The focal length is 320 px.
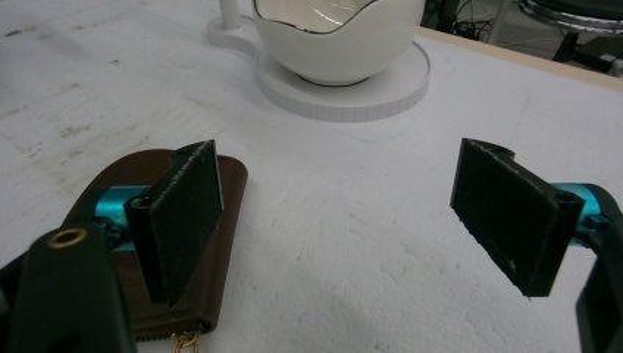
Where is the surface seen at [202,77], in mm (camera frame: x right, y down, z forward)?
(-106, -96, 309)

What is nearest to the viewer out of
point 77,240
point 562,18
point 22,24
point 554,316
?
point 77,240

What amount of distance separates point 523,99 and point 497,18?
1.60 m

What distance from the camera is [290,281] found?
16.8 cm

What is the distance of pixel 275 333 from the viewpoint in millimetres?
151

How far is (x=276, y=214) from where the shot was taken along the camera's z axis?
19.8 centimetres

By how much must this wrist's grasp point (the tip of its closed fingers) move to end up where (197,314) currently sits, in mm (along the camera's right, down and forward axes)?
(-56, 51, 20)

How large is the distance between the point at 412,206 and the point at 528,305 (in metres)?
0.08

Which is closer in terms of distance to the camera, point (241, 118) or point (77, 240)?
point (77, 240)

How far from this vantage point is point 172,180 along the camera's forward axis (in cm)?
8.2

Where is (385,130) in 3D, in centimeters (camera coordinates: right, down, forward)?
(5.9, -3.6, 25.3)

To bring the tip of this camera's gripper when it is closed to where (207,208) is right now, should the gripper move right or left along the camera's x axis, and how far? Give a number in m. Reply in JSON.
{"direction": "left", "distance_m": 0.042}

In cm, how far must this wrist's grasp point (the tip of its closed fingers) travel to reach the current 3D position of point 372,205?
9.6

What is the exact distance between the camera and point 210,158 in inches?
4.17

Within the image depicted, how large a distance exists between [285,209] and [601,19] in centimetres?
96.9

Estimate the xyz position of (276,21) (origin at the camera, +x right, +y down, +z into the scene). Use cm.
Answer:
(-2.4, -10.8, 22.2)

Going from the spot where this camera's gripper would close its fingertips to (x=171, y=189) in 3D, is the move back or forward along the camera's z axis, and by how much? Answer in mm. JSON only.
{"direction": "back", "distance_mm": 33}

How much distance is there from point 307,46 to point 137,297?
18.2 cm

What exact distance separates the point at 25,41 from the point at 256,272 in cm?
41.0

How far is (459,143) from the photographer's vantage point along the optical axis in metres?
0.24

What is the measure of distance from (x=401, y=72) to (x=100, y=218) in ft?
0.89

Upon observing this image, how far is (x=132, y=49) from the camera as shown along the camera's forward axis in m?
0.35

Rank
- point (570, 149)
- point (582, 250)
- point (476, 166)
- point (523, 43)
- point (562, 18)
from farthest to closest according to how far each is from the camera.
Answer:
1. point (523, 43)
2. point (562, 18)
3. point (570, 149)
4. point (582, 250)
5. point (476, 166)

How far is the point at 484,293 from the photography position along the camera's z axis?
16.3 centimetres

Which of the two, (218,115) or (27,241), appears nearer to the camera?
(27,241)

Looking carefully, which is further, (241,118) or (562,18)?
(562,18)

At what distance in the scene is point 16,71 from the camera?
0.32m
